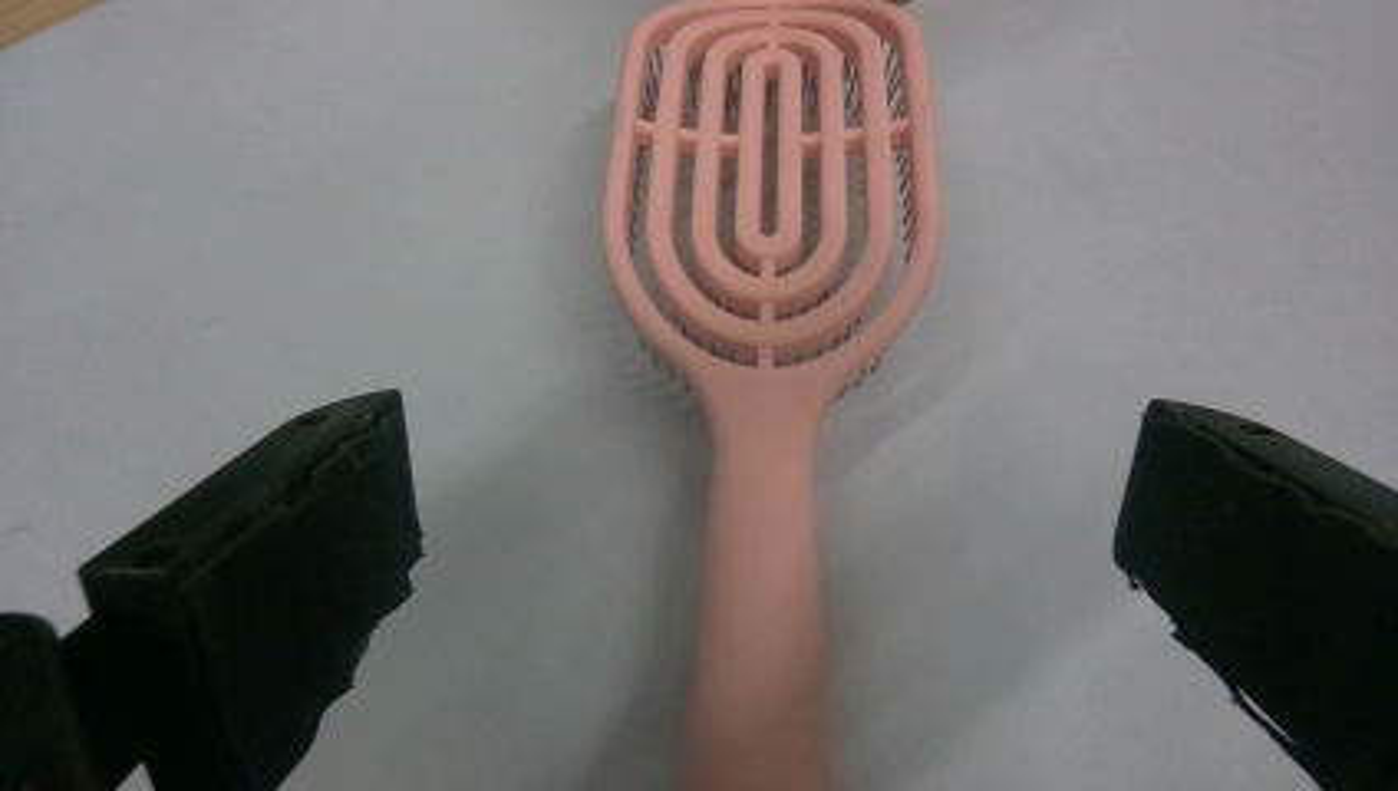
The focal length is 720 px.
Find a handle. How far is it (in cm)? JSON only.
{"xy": [753, 749], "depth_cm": 11.7}
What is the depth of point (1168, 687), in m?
0.143
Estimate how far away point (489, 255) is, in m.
0.197
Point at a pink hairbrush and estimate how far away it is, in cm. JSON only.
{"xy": [773, 202], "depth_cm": 16.3}
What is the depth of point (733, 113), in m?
0.173
